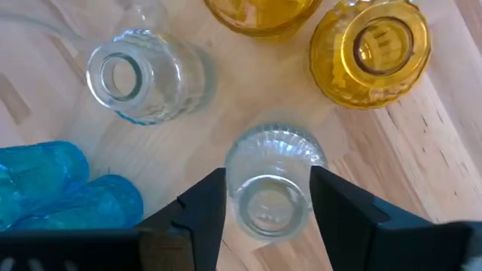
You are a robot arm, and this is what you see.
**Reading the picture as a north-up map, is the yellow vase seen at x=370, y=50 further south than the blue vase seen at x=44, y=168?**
no

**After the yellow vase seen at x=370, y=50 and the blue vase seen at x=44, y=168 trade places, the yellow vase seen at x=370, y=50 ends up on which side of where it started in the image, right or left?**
left

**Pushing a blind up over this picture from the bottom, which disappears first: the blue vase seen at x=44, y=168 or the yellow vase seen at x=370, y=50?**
the blue vase

